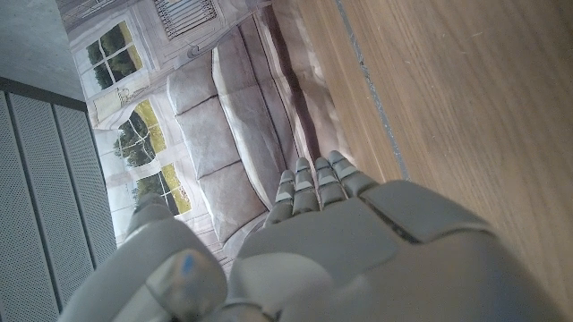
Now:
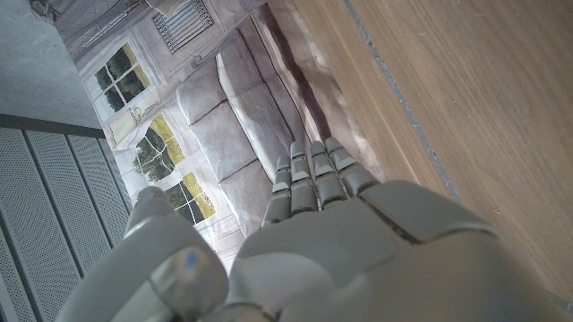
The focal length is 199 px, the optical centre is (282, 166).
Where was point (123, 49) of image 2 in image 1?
[119, 27]
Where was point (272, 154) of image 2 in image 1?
[257, 158]
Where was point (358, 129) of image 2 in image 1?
[347, 146]
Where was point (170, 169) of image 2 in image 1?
[151, 157]
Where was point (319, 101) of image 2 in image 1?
[310, 112]
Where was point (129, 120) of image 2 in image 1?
[115, 100]
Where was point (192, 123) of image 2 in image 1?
[178, 114]
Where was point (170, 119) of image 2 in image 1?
[157, 106]
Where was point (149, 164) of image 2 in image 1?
[130, 148]
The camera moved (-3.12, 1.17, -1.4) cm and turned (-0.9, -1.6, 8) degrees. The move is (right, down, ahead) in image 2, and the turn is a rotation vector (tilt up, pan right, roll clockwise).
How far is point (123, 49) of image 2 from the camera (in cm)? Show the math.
In image 1: (119, 27)
Lens distortion: small, but non-square pixels can throw off triangulation
Depth by eye ≈ 72.6 cm
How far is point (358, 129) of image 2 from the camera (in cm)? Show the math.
In image 1: (347, 146)
Lens distortion: small
Without the rotation = (347, 146) rotated by (0.9, 1.6, -8) degrees = (350, 133)
Parallax in x = 350 − 358 = -8 px, too small to triangulate
Depth by eye ≈ 59.0 cm
